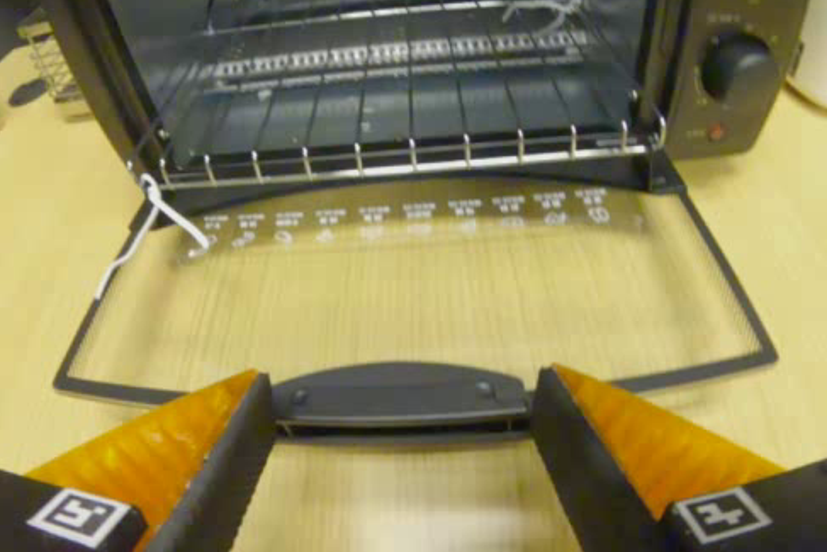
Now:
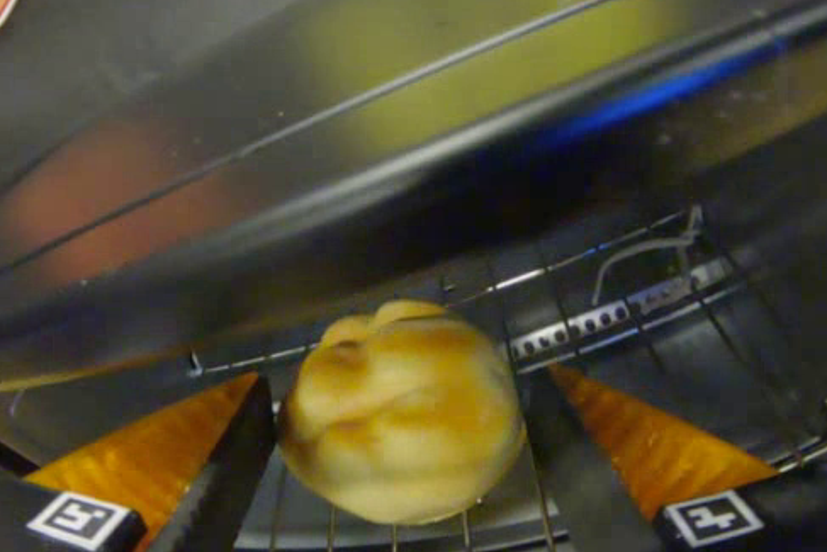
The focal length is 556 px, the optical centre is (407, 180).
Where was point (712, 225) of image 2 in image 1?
[586, 9]
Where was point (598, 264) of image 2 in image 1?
[493, 17]
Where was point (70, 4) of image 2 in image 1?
out of view
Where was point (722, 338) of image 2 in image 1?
[558, 74]
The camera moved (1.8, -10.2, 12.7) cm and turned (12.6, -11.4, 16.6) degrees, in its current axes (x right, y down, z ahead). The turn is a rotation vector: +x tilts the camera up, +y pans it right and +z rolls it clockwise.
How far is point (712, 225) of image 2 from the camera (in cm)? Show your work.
In image 1: (586, 9)
Lens distortion: too large to triangulate
Depth ~ 18.6 cm
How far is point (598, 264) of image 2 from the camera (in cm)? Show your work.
In image 1: (493, 17)
Lens distortion: too large to triangulate
Depth ~ 20.9 cm
